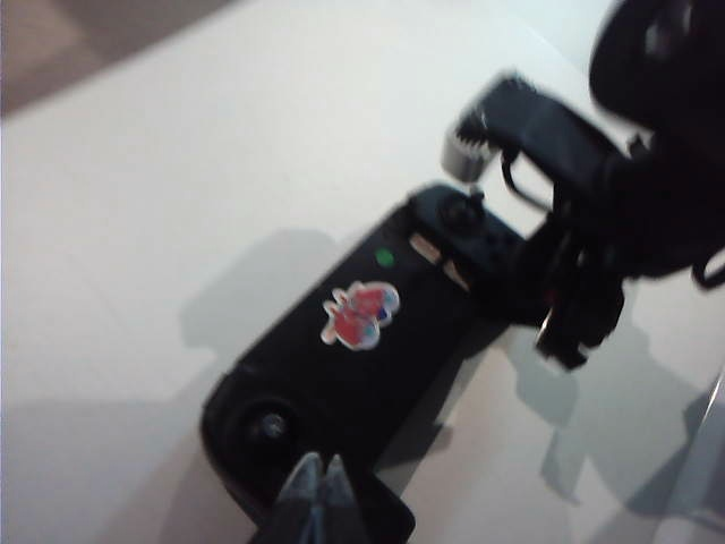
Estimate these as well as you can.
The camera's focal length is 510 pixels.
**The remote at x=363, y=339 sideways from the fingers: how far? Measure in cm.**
Right by 0.3cm.

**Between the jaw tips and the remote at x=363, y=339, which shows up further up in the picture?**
The remote at x=363, y=339.

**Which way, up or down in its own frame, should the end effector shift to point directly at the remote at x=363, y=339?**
Down.

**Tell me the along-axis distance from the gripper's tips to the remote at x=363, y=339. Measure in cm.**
Approximately 15.6cm.

